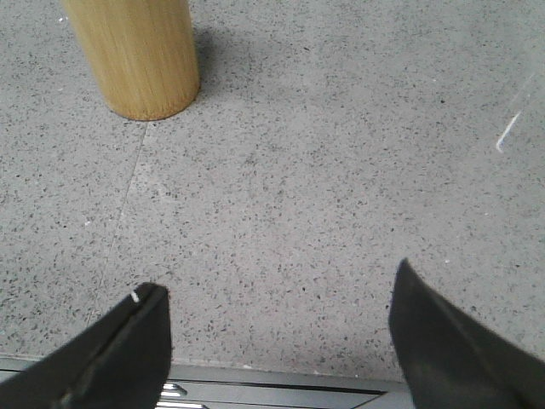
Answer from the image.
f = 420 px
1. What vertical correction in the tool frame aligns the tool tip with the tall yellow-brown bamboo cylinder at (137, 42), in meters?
0.067 m up
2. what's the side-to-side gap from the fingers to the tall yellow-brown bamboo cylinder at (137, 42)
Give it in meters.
0.089 m left
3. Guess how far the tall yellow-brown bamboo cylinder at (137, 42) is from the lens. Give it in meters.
approx. 0.271 m
